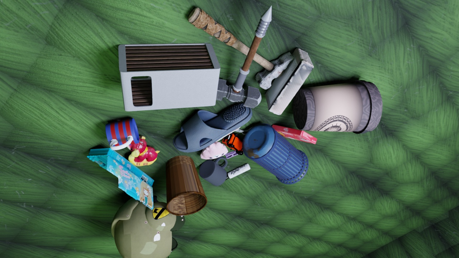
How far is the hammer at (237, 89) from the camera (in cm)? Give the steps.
Edge pixels: (268, 8), (255, 107)
Real size across the line of sight ≈ 24.9 cm
Size in the image = sqrt((268 - 255)^2 + (107 - 8)^2) = 100 px
Focal length ≈ 330 px
Depth = focal length * real size / size in the image = 330 * 24.9 / 100 = 82.2 cm
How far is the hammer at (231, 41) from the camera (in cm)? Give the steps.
Edge pixels: (196, 7), (278, 77)
Real size across the line of sight ≈ 28.0 cm
Size in the image = sqrt((278 - 196)^2 + (77 - 7)^2) = 108 px
Depth = focal length * real size / size in the image = 330 * 28.0 / 108 = 85.6 cm
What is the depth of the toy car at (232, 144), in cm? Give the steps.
Edge pixels: (222, 138), (243, 153)
Real size across the line of sight ≈ 8.6 cm
Size in the image = sqrt((243 - 222)^2 + (153 - 138)^2) = 26 px
Depth = focal length * real size / size in the image = 330 * 8.6 / 26 = 109.2 cm
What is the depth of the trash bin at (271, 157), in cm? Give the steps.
Edge pixels: (247, 132), (304, 175)
Real size across the line of sight ≈ 25.0 cm
Size in the image = sqrt((304 - 247)^2 + (175 - 132)^2) = 71 px
Depth = focal length * real size / size in the image = 330 * 25.0 / 71 = 116.2 cm
